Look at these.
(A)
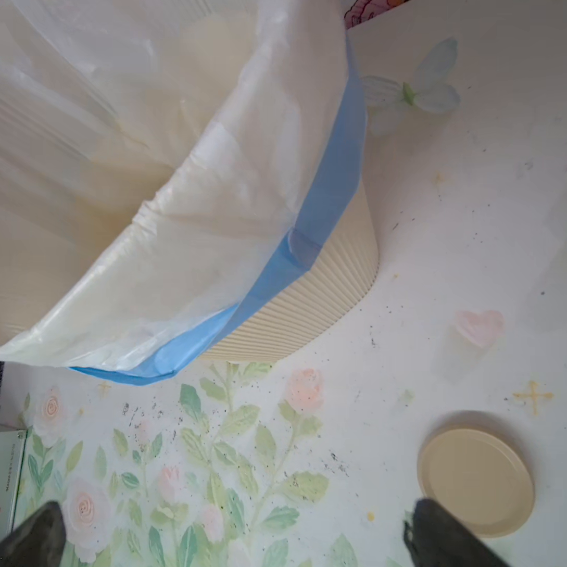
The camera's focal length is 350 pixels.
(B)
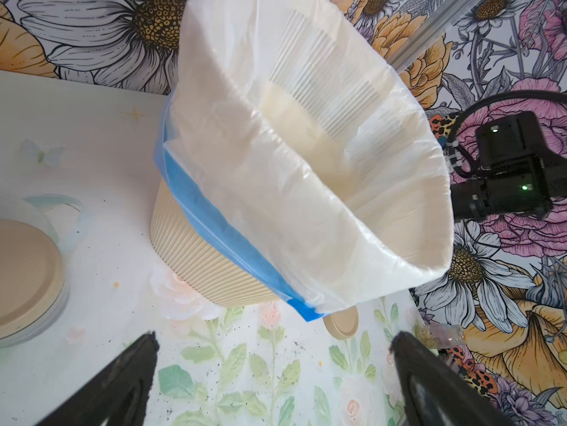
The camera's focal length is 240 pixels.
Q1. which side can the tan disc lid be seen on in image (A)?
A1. Right

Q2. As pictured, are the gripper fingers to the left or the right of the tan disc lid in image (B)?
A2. Right

